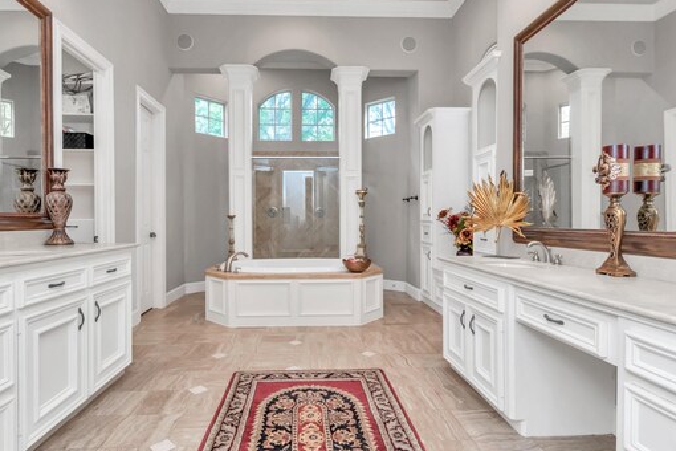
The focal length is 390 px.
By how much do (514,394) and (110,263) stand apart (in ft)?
7.42

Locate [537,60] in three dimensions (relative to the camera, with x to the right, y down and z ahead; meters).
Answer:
(1.27, -1.06, 2.57)

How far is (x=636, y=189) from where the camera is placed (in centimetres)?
180

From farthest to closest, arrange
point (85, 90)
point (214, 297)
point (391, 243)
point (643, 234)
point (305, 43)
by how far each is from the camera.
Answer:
1. point (391, 243)
2. point (305, 43)
3. point (214, 297)
4. point (85, 90)
5. point (643, 234)

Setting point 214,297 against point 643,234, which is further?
point 214,297

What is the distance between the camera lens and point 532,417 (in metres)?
1.94

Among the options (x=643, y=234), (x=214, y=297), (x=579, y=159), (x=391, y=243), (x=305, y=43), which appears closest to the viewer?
(x=643, y=234)

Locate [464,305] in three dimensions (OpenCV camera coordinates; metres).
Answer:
(0.75, 0.48, 2.37)

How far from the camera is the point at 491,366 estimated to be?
2064 millimetres

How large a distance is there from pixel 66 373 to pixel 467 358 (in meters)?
2.10

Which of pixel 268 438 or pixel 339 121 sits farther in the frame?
pixel 339 121

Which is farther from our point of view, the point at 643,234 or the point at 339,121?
the point at 339,121

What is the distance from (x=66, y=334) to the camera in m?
1.79

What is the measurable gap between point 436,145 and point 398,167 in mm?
1439

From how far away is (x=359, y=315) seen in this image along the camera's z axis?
3.81 m

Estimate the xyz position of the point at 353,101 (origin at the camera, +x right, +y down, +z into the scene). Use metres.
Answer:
(0.17, -1.50, 4.73)

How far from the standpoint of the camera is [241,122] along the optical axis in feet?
14.9

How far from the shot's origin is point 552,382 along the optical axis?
195 cm

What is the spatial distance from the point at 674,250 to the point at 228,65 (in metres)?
4.37

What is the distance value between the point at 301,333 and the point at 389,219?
2695mm

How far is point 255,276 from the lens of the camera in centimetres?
373

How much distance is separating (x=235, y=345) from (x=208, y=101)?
4.00 m

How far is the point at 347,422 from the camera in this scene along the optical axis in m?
2.01
